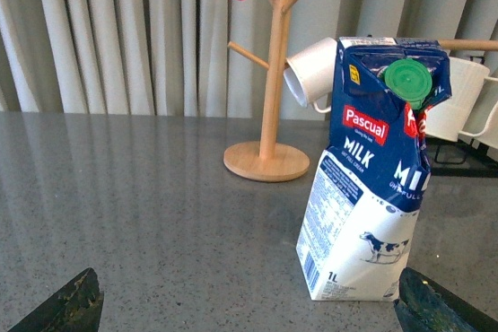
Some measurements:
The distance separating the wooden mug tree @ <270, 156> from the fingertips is 442mm.
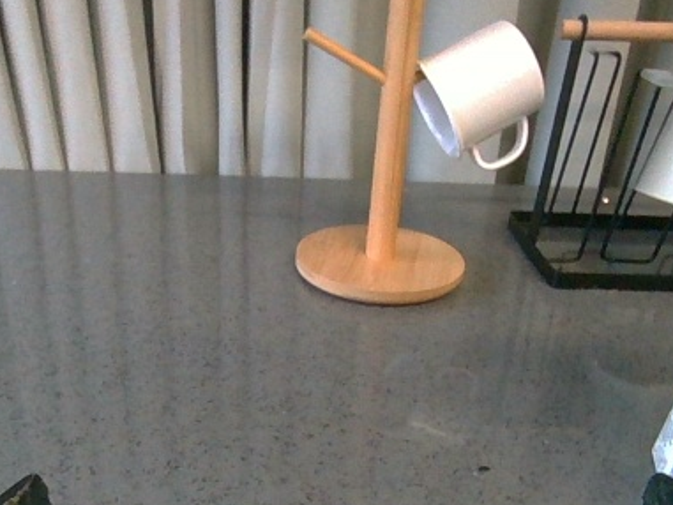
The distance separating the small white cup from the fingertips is 413mm.
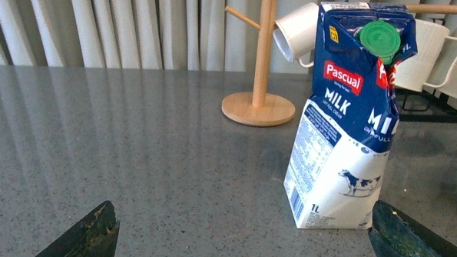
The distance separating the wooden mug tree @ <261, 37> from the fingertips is 416mm.
